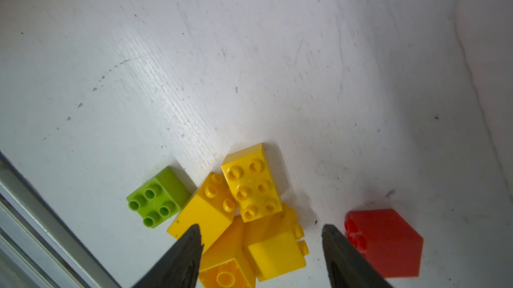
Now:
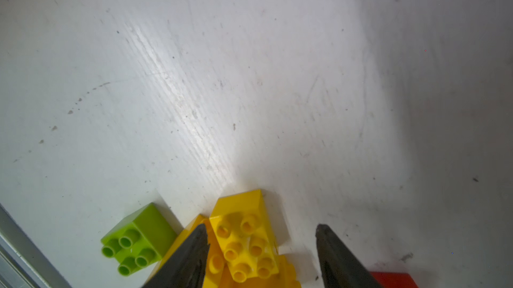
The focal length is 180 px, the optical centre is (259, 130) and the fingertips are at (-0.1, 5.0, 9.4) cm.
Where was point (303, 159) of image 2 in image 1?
[296, 113]
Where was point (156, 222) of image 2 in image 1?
[172, 183]
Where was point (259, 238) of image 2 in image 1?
[264, 179]
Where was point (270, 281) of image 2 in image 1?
[275, 220]
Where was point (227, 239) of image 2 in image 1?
[237, 182]
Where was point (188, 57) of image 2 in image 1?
[195, 32]
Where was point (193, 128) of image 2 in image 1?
[202, 94]
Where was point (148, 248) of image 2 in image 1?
[169, 201]
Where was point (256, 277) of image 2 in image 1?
[263, 216]
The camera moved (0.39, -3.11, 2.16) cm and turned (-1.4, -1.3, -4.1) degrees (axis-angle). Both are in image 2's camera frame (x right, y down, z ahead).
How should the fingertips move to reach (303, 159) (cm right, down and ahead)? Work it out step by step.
In image 1: (296, 113)
Lens distortion: small
With the camera's turn undone = (296, 113) rotated by (1.4, 1.3, 4.1) degrees = (302, 111)
Disparity in y = 111 - 159 = -48 px
Pixels from centre = 111 - 130 = -19 px
Depth = (focal length · move down - pixels from centre · move ahead) / disparity = (180 · (-3.11) - (-19) · 2.16) / (-48) = (-559.8 - (-41.04)) / (-48) = -518.76 / (-48) = 10.8 cm
Right of the camera ≈ 2.7 cm
Down from the camera ≈ 1.6 cm
Offset = (right, down, depth) - fingertips = (2.7, 1.6, 10.8) - (-0.1, 5.0, 9.4) = (2.8, -3.4, 1.4) cm
Between the fingers? no
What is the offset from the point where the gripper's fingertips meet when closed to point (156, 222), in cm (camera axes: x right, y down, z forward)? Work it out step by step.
In image 1: (172, 183)
Lens distortion: small
With the camera's turn undone = (172, 183) rotated by (1.4, 1.3, 4.1) degrees = (174, 172)
Disparity in y = 172 - 222 = -50 px
Pixels from centre = 172 - 130 = 42 px
Depth = (focal length · move down - pixels from centre · move ahead) / disparity = (180 · (-3.11) - 42 · 2.16) / (-50) = (-559.8 - 90.72) / (-50) = -650.52 / (-50) = 13.0 cm
Right of the camera ≈ -7.4 cm
Down from the camera ≈ 6.2 cm
Offset = (right, down, depth) - fingertips = (-7.4, 6.2, 13.0) - (-0.1, 5.0, 9.4) = (-7.3, 1.2, 3.6) cm
Between the fingers? no
